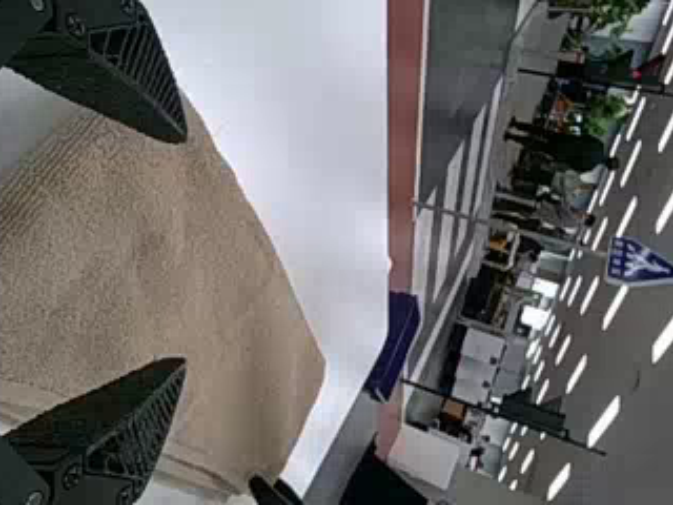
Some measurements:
The real-world distance between the spot at pixel column 17, row 190 and the spot at pixel column 45, row 207 is approximately 0.012m.
From the lens, the spot at pixel column 312, row 377 is about 0.510m away.
The distance from the camera to the spot at pixel column 657, row 278 is 2.771m.
The distance between the lens and the spot at pixel column 589, row 417 is 5.836m.
Between the spot at pixel column 45, row 207 and the spot at pixel column 583, row 45, the one closer to the camera is the spot at pixel column 45, row 207.
From where the picture was taken, the spot at pixel column 17, row 190 is about 0.204m away.
Relative to the camera, the spot at pixel column 133, row 144 sits at a depth of 0.240m.
